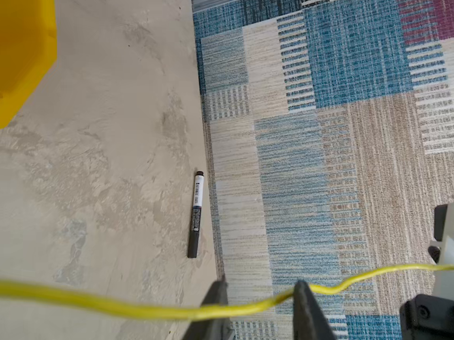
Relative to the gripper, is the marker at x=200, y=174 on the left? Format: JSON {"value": true}
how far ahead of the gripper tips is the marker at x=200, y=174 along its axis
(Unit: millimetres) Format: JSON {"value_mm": 376}
